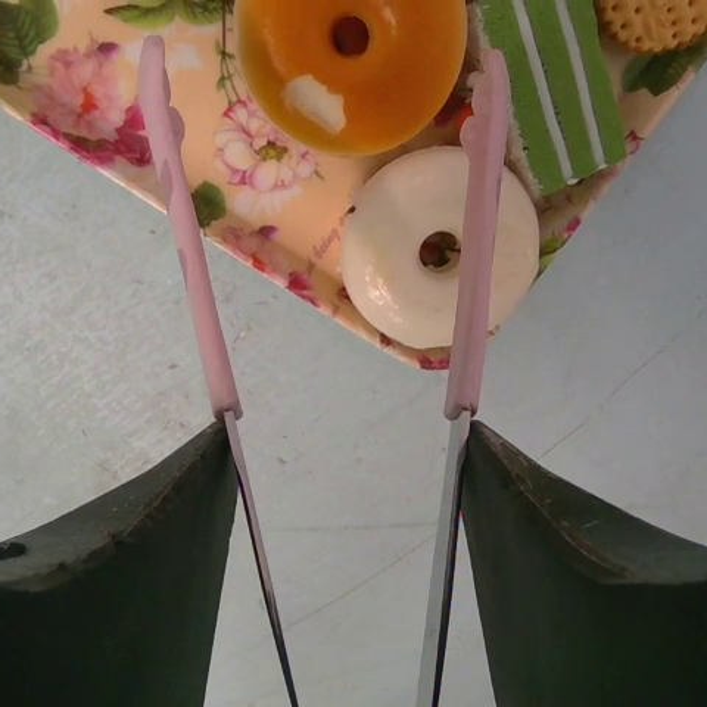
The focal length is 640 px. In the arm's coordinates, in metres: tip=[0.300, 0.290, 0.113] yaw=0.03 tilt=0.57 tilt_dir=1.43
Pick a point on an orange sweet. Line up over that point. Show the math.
Orange sweet: at (352, 62)
Going straight down, the gripper lands at: (318, 315)
Error right in the picture: about 0.011 m
Error up in the picture: about 0.088 m
Picture right, in the arm's axes = (cos(yaw), sin(yaw)) = (cos(0.03), sin(0.03)) = (1.000, 0.030)
Picture up, in the arm's axes = (-sin(yaw), cos(yaw)) = (-0.030, 1.000)
Move = error right * picture right + error up * picture up = 0.011 * (1.000, 0.030) + 0.088 * (-0.030, 1.000) = (0.008, 0.088) m
New position = tip + move = (0.300, 0.290) + (0.008, 0.088) = (0.308, 0.378) m
Distance to move = sqrt(0.008^2 + 0.088^2) = 0.088 m
Lined up before the move (within 0.02 m)? 0.088 >= 0.02, so no
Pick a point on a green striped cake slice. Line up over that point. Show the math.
Green striped cake slice: at (542, 30)
Going straight down, the gripper lands at: (318, 315)
Error right in the picture: about 0.070 m
Error up in the picture: about 0.097 m
Picture right, in the arm's axes = (cos(yaw), sin(yaw)) = (cos(0.03), sin(0.03)) = (1.000, 0.030)
Picture up, in the arm's axes = (-sin(yaw), cos(yaw)) = (-0.030, 1.000)
Move = error right * picture right + error up * picture up = 0.070 * (1.000, 0.030) + 0.097 * (-0.030, 1.000) = (0.067, 0.099) m
New position = tip + move = (0.300, 0.290) + (0.067, 0.099) = (0.367, 0.389) m
Distance to move = sqrt(0.067^2 + 0.099^2) = 0.120 m
Lined up before the move (within 0.02 m)? 0.120 >= 0.02, so no
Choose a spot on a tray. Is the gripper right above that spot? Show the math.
Tray: at (44, 52)
Going straight down, the gripper lands at: (318, 315)
Error right in the picture: about -0.088 m
Error up in the picture: about 0.095 m
Picture right, in the arm's axes = (cos(yaw), sin(yaw)) = (cos(0.03), sin(0.03)) = (1.000, 0.030)
Picture up, in the arm's axes = (-sin(yaw), cos(yaw)) = (-0.030, 1.000)
Move = error right * picture right + error up * picture up = -0.088 * (1.000, 0.030) + 0.095 * (-0.030, 1.000) = (-0.091, 0.092) m
New position = tip + move = (0.300, 0.290) + (-0.091, 0.092) = (0.209, 0.382) m
Distance to move = sqrt((-0.091)^2 + 0.092^2) = 0.129 m
Lined up (within 0.02 m)? 0.129 >= 0.02, so no
